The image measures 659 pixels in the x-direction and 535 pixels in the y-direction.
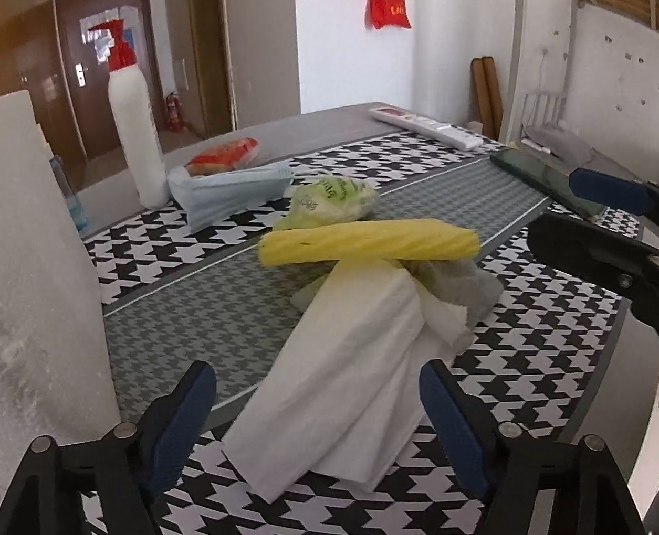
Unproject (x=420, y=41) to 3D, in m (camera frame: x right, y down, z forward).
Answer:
(0.511, -1.240, 1.401)

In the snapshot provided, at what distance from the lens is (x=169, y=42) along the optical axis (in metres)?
2.52

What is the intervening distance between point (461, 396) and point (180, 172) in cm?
28.4

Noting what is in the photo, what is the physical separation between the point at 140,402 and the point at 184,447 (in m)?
0.09

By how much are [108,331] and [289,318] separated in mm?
120

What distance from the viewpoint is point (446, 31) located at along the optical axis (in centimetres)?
144.8

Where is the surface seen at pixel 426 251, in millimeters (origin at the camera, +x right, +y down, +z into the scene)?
(49, -8, 158)

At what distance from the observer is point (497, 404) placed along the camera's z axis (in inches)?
5.38

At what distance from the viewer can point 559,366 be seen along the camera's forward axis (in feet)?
0.49

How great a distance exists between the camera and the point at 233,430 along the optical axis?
0.374 feet

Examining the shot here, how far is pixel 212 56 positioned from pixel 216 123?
0.60m

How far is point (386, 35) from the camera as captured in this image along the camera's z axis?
1276 mm

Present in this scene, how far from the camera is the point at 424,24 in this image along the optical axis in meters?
1.34

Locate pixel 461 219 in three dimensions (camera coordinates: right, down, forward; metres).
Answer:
(0.114, -0.042, 0.260)

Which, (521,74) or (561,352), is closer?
(561,352)

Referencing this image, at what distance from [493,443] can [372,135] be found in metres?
0.42

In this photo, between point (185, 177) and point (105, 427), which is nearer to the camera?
point (105, 427)

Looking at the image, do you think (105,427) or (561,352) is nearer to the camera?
(105,427)

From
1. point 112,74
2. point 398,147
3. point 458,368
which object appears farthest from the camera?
point 398,147

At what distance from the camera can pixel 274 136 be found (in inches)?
16.59

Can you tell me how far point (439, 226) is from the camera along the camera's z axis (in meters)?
0.17

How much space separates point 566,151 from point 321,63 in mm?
1180

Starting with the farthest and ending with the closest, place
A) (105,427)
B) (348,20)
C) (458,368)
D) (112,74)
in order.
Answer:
(348,20)
(112,74)
(458,368)
(105,427)
